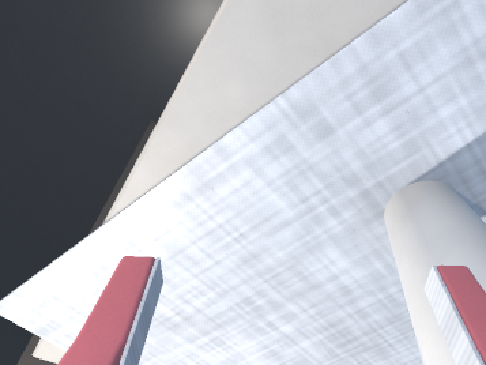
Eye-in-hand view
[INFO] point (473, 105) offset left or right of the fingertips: Right: 102 millimetres
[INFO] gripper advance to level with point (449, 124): 121 millimetres
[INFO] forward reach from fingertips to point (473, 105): 121 millimetres
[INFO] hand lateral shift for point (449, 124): Right: 92 millimetres
